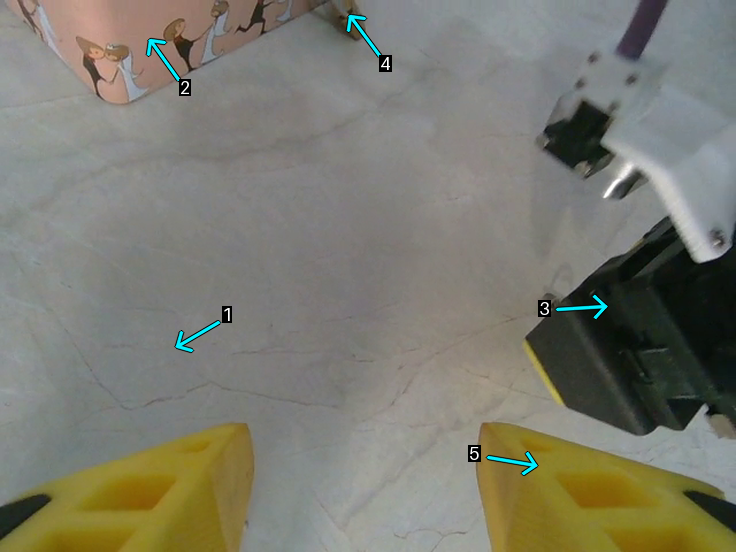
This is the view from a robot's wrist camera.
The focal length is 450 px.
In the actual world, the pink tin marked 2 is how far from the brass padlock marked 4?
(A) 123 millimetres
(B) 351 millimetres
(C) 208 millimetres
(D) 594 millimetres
A
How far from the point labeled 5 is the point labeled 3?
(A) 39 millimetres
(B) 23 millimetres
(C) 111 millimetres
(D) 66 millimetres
C
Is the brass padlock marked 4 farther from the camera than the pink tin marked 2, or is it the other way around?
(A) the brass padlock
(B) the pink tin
A
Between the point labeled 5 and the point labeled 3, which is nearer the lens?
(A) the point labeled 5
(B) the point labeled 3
A
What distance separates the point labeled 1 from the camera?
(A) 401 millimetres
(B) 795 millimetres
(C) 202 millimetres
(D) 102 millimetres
C
